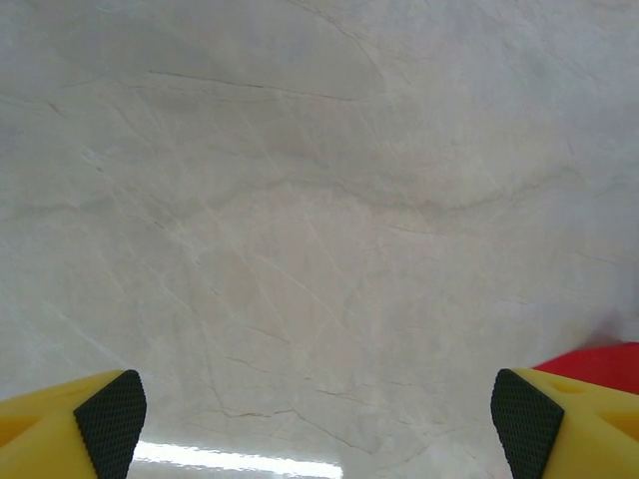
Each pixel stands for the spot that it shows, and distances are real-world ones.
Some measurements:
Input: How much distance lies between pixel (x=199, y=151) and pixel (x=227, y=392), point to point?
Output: 11.5 cm.
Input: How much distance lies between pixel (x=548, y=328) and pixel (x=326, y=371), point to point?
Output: 17.7 cm.
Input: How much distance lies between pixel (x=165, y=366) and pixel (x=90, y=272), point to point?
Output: 5.3 cm.
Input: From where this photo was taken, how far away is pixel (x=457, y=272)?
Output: 24.2 cm.
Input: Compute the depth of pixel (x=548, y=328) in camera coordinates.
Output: 28.0 cm.
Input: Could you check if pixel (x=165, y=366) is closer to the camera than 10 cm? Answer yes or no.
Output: No.
